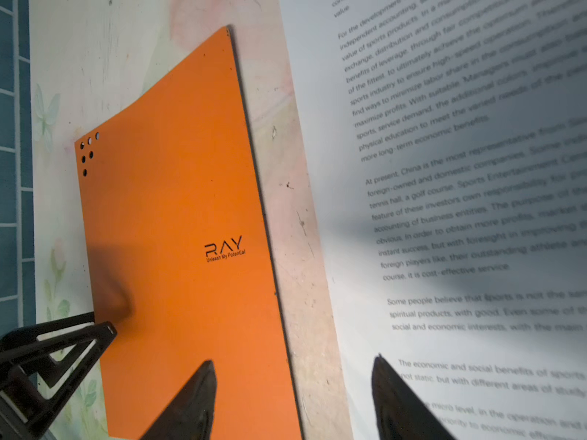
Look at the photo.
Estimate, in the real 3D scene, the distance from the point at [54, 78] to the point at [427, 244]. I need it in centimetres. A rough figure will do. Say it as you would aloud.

Fifty-two centimetres.

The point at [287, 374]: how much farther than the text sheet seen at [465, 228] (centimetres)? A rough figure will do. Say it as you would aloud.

Five centimetres.

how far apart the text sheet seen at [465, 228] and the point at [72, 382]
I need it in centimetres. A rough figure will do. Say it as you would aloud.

Twenty-eight centimetres.

